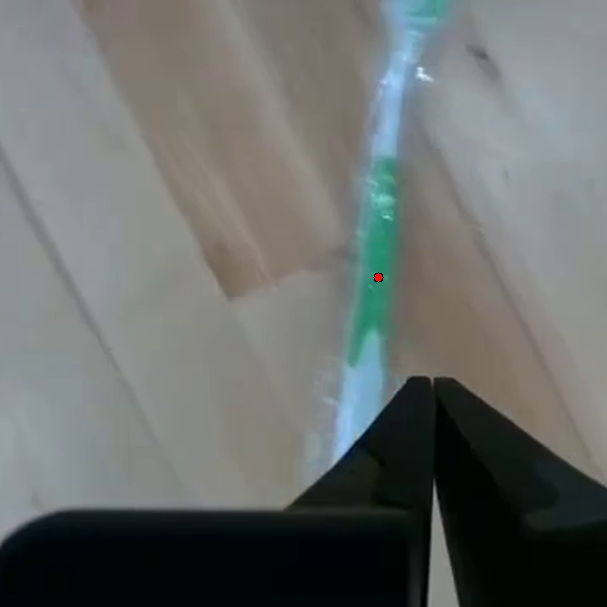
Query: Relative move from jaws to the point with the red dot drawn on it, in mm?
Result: 11 millimeters left, then 6 millimeters up, then 61 millimeters forward
